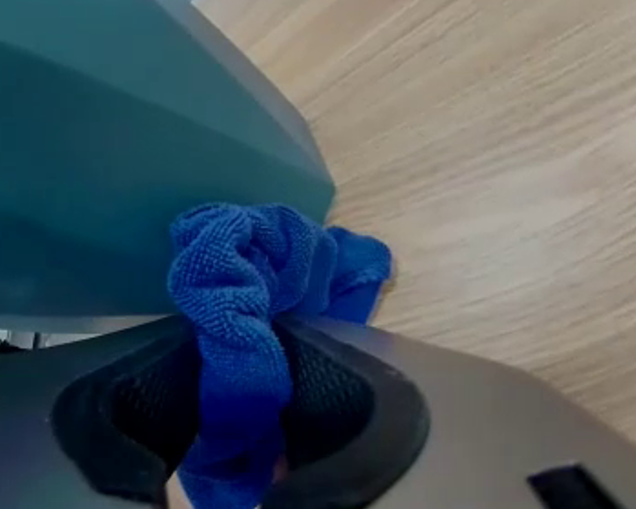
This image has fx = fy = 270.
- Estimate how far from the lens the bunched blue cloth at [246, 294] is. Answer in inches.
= 3.2
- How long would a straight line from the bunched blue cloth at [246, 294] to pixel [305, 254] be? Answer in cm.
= 3.0
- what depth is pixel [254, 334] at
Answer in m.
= 0.080
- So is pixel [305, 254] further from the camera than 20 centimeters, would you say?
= no
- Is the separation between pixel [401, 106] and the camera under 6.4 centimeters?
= no
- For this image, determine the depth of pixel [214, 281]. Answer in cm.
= 8.0
